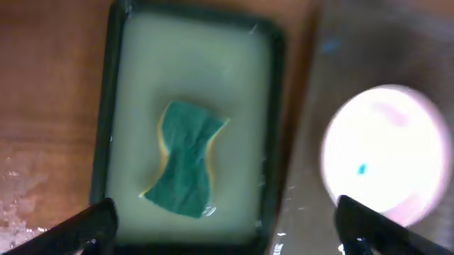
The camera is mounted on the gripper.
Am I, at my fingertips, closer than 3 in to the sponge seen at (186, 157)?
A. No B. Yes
A
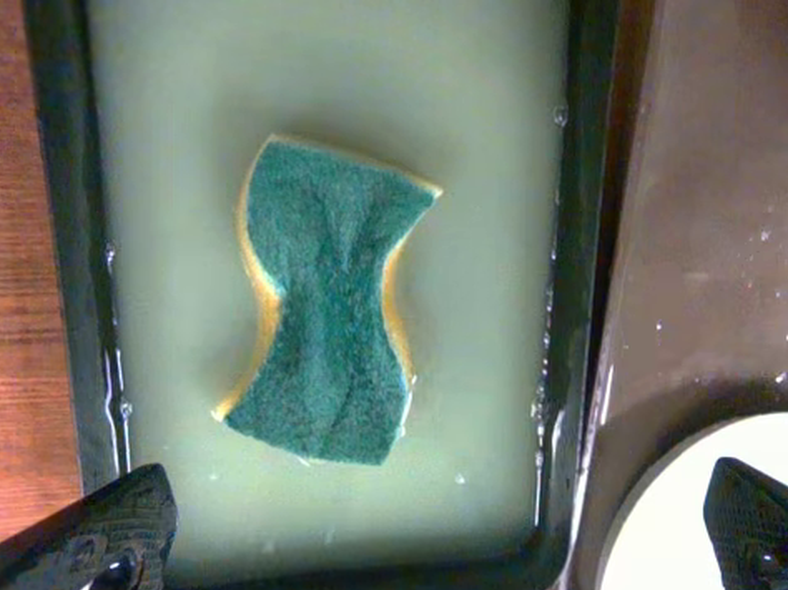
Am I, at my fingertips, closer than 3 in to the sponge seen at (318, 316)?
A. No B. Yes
A
